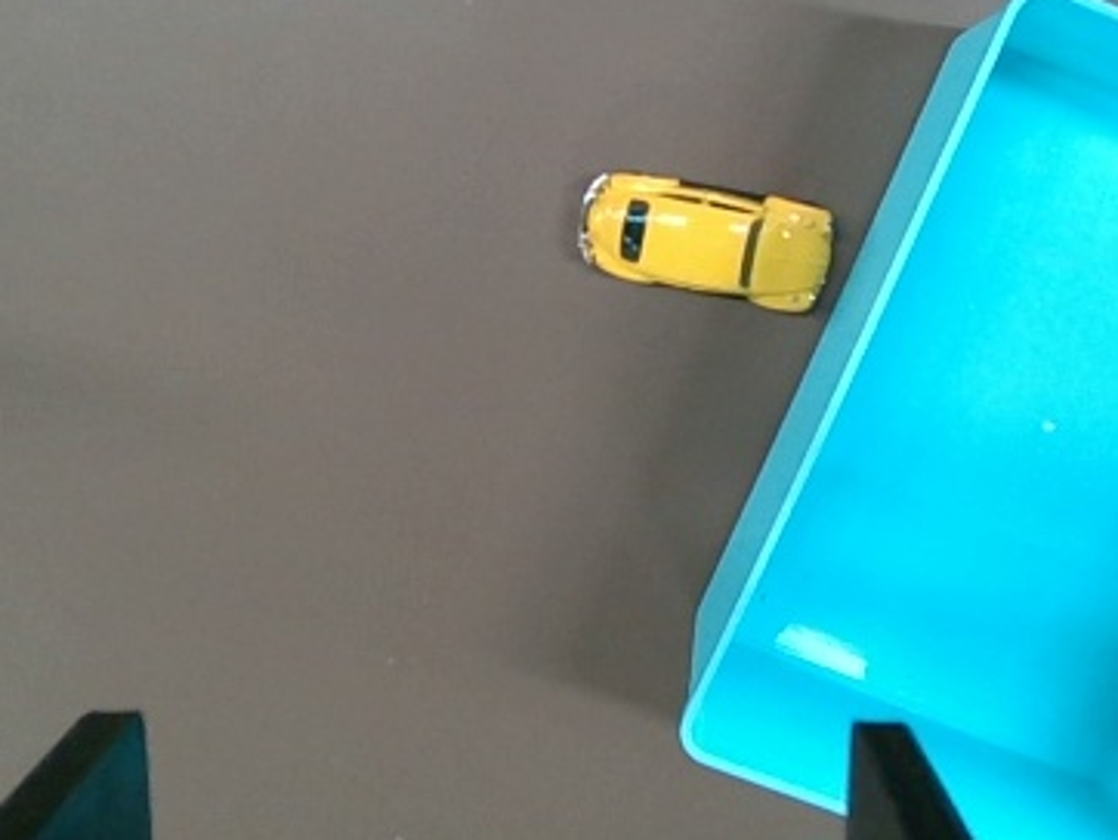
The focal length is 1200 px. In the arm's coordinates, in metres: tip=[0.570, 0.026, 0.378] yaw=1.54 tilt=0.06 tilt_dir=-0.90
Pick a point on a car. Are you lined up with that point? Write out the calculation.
Car: at (708, 239)
Where the gripper would land: (596, 311)
Offset right in the image ≈ 0.049 m
Offset up in the image ≈ 0.037 m
Image right, in the arm's axes = (cos(yaw), sin(yaw)) = (cos(1.54), sin(1.54)) = (0.031, 1.000)
Image up, in the arm's axes = (-sin(yaw), cos(yaw)) = (-1.000, 0.031)
Move = offset right * image right + offset up * image up = 0.049 * (0.031, 1.000) + 0.037 * (-1.000, 0.031) = (-0.035, 0.050) m
Goal = tip + move = (0.570, 0.026) + (-0.035, 0.050) = (0.535, 0.076) m
Length of the move = sqrt((-0.035)^2 + 0.050^2) = 0.061 m
Lined up (within 0.02 m)? 0.061 >= 0.02, so no
